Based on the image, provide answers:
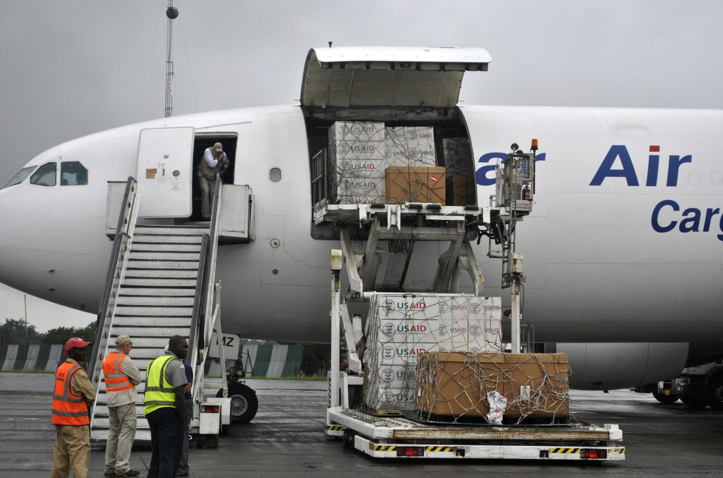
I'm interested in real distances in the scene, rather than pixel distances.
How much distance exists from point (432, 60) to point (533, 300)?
470 cm

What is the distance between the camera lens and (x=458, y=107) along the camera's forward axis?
1455 cm

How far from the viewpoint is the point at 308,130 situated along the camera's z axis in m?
14.2

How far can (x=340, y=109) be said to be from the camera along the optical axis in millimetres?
14477

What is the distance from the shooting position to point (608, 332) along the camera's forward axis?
14719 millimetres

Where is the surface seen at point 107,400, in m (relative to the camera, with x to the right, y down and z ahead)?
(-3.04, 1.93, 9.26)

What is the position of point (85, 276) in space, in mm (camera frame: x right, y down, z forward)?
(-4801, 659, 13469)

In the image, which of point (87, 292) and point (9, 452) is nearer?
point (9, 452)

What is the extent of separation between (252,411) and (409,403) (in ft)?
13.6

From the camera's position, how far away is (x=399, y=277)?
44.8 feet

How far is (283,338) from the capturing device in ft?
48.5

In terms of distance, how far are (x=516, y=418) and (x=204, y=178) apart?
6.82m

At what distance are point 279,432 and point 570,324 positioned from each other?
5.79 metres

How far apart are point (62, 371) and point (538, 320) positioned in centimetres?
912

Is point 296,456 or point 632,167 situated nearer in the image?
point 296,456

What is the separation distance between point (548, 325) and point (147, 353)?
24.2 ft

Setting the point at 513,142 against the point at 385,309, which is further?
the point at 513,142

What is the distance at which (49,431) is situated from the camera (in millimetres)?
13891

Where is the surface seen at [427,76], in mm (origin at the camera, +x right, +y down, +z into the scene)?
(1194, -2925, 13977)

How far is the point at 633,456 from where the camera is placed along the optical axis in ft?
38.5

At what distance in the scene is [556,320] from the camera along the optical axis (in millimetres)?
14445
